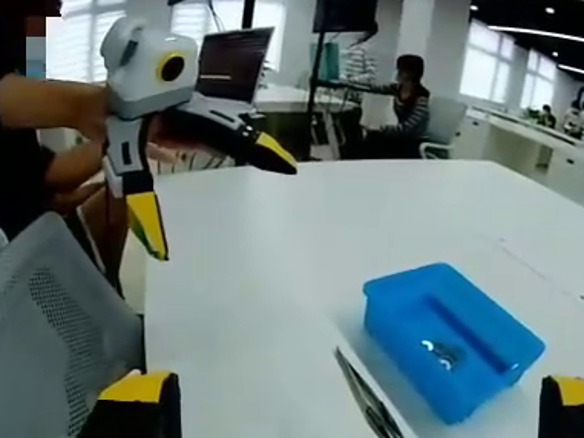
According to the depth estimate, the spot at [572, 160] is one hundred eighty-four centimetres from the camera.
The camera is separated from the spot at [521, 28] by three hundred seventy-seven centimetres.
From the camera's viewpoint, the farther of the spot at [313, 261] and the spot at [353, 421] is the spot at [313, 261].
